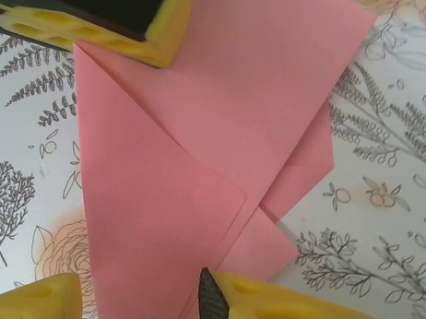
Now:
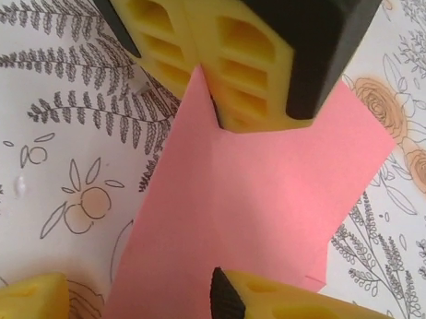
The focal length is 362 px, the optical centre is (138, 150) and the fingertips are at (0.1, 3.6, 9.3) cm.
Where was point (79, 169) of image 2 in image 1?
[79, 146]
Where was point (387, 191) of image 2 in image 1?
[397, 58]
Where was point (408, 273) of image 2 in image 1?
out of view
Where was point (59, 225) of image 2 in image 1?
[73, 187]
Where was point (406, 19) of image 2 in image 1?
out of view
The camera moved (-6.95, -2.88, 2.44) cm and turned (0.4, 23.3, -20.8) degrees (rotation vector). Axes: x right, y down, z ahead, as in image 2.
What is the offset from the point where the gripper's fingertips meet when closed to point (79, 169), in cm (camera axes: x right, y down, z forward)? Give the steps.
Match in image 1: (79, 146)
Lens distortion: small
With the camera's turn undone = (79, 146) rotated by (-0.4, -23.3, 20.8) degrees = (-83, 94)
Shift in x = -83 - 79 = -162 px
Pixels from centre = -83 - 138 = -221 px
Depth = (focal length * move right - pixels from centre * move ahead) / shift = (362 * (-6.95) - (-221) * 2.44) / (-162) = (-2515.9 - (-539.24)) / (-162) = -1976.66 / (-162) = 12.2 cm
Right of the camera = (x - centre x) * depth / focal length = (79 - 138) * 12.2 / 362 = -2.0 cm
Down from the camera = (y - centre y) * depth / focal length = (169 - 150) * 12.2 / 362 = 0.6 cm
Offset = (right, down, depth) - fingertips = (-2.0, 0.6, 12.2) - (0.1, 3.6, 9.3) = (-2.1, -3.0, 2.9) cm
Would closing now pinch that exact spot? no
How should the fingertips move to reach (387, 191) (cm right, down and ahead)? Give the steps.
Match in image 1: (397, 58)
Lens distortion: small
With the camera's turn undone = (397, 58) rotated by (-0.4, -23.3, 20.8) degrees = (231, 134)
Shift in x = 231 - 387 = -156 px
Pixels from centre = 231 - 138 = 93 px
Depth = (focal length * move right - pixels from centre * move ahead) / shift = (362 * (-6.95) - 93 * 2.44) / (-156) = (-2515.9 - 226.92) / (-156) = -2742.82 / (-156) = 17.6 cm
Right of the camera: about 12.3 cm
Down from the camera: about 2.0 cm
Offset = (right, down, depth) - fingertips = (12.3, 2.0, 17.6) - (0.1, 3.6, 9.3) = (12.2, -1.6, 8.3) cm
Would closing now pinch that exact spot? no
